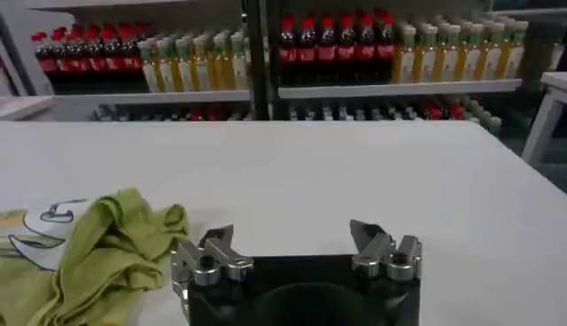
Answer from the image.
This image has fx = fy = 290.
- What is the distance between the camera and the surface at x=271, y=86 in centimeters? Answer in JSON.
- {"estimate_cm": 108.7}
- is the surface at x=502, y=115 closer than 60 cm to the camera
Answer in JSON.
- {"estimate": false}
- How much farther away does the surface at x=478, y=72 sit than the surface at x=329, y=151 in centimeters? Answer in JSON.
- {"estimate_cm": 53.6}
